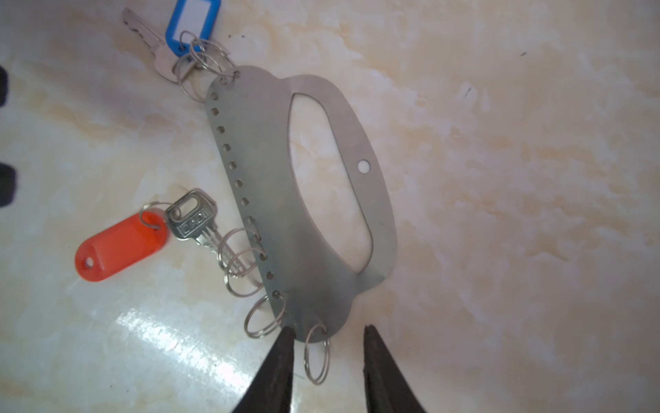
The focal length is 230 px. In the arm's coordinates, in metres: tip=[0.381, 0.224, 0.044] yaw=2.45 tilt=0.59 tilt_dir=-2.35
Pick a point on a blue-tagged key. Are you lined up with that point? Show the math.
Blue-tagged key: at (196, 13)
Where the gripper would land: (322, 312)
Gap right in the picture ~ -0.076 m
Gap up in the picture ~ 0.164 m
Picture right, in the arm's axes = (cos(yaw), sin(yaw)) = (cos(2.45), sin(2.45)) = (-0.770, 0.638)
Picture up, in the arm's axes = (-sin(yaw), cos(yaw)) = (-0.638, -0.770)
Move = gap right * picture right + gap up * picture up = -0.076 * (-0.770, 0.638) + 0.164 * (-0.638, -0.770) = (-0.046, -0.175) m
Target = tip + move = (0.381, 0.224) + (-0.046, -0.175) = (0.335, 0.049) m
Distance to move = sqrt((-0.046)**2 + (-0.175)**2) = 0.181 m
Lined up (within 0.02 m)? 0.181 >= 0.02, so no
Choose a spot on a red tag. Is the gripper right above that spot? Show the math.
Red tag: at (129, 241)
Where the gripper would land: (322, 312)
Gap right in the picture ~ -0.102 m
Gap up in the picture ~ 0.037 m
Picture right, in the arm's axes = (cos(yaw), sin(yaw)) = (cos(2.45), sin(2.45)) = (-0.770, 0.638)
Picture up, in the arm's axes = (-sin(yaw), cos(yaw)) = (-0.638, -0.770)
Move = gap right * picture right + gap up * picture up = -0.102 * (-0.770, 0.638) + 0.037 * (-0.638, -0.770) = (0.055, -0.094) m
Target = tip + move = (0.381, 0.224) + (0.055, -0.094) = (0.436, 0.130) m
Distance to move = sqrt(0.055**2 + (-0.094)**2) = 0.109 m
Lined up (within 0.02 m)? 0.109 >= 0.02, so no
